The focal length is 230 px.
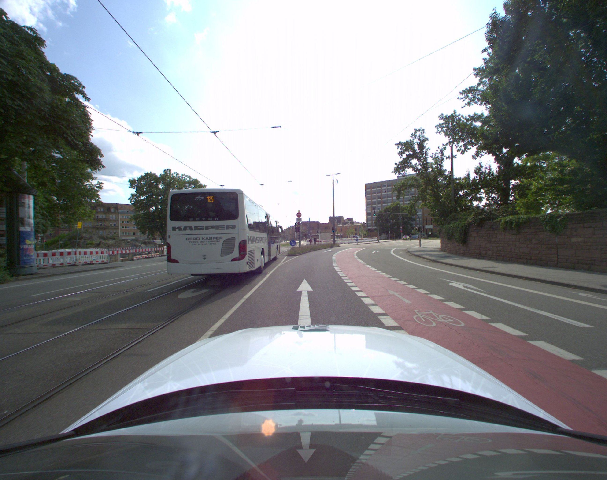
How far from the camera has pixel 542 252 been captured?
10933 millimetres

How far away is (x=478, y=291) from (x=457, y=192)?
2886 cm

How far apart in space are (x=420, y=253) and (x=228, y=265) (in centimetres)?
2018

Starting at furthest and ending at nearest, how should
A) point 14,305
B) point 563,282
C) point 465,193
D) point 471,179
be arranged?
point 465,193, point 471,179, point 563,282, point 14,305

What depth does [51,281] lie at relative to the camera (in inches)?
384

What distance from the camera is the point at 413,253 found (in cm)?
2180

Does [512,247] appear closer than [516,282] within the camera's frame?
No

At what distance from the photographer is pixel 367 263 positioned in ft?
47.2

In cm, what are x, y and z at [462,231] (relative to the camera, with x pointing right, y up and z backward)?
(1141, 52, -1676)

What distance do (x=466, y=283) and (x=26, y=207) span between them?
65.4 ft

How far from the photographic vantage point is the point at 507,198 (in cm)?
2468

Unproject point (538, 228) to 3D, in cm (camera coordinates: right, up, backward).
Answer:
(1127, 51, -1108)

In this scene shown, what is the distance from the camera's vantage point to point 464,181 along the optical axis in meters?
29.5

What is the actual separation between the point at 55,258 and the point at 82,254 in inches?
62.0

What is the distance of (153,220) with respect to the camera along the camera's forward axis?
58.2m

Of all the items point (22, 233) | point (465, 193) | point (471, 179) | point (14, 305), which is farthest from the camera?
point (465, 193)

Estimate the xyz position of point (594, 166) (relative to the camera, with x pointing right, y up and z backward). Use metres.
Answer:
(13.36, 3.32, -10.60)

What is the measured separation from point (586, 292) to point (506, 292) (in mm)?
2331

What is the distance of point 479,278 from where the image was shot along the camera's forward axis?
8.82 meters

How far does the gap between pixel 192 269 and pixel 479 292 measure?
333 inches

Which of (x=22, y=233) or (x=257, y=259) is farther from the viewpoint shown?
(x=22, y=233)

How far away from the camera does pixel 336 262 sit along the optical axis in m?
14.8

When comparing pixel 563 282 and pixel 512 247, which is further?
pixel 512 247
